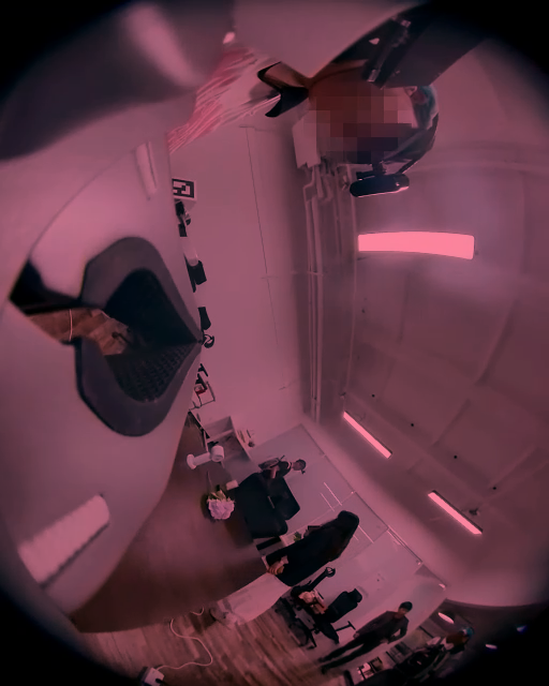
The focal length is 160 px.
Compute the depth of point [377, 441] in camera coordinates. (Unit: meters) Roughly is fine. 2.4
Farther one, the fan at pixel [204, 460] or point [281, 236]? point [281, 236]
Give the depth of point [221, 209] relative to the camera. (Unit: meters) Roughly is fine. 1.9
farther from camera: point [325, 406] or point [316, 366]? point [325, 406]
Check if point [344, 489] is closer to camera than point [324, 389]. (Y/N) Y
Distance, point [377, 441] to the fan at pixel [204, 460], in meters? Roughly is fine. 3.0
